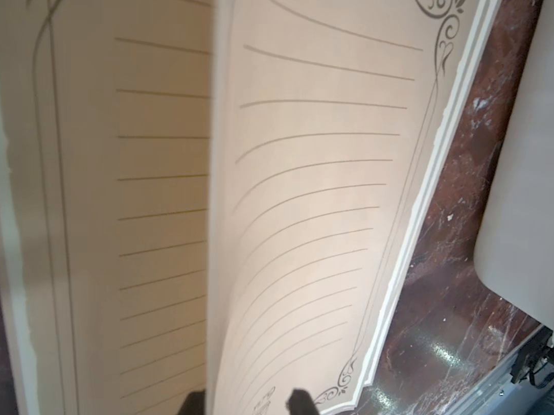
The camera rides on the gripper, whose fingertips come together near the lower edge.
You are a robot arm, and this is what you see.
[request] Q: in the tool frame, how should the end effector translate to align with the top sheet at column 317, row 174 (cm)? Roughly is fine.
[reply] Right: 3 cm, up: 3 cm
[request] Is the top sheet at column 317, row 174 beyond where the jaws end up after a 13 cm advance along their pointing direction?
[reply] No
